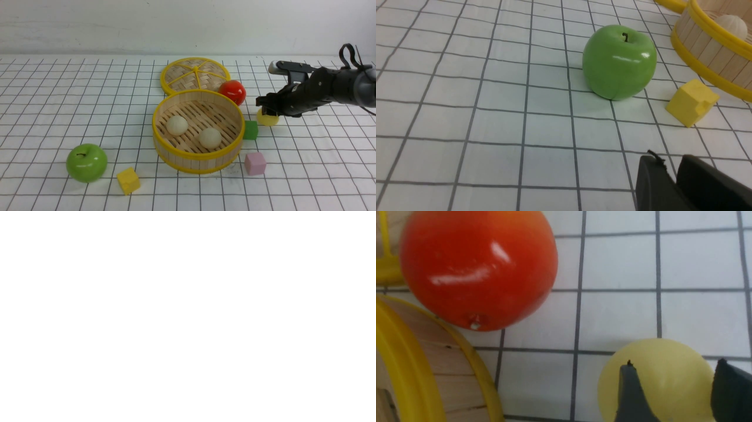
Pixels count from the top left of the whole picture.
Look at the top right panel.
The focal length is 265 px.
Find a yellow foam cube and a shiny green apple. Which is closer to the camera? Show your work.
Yellow foam cube: pixel (691, 102), depth: about 28.1 cm
Shiny green apple: pixel (619, 61), depth: about 25.5 cm
Comparison: 25.5 < 28.1
Closer to the camera: shiny green apple
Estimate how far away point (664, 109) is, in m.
0.31
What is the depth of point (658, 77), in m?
0.35
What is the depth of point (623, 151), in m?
0.25
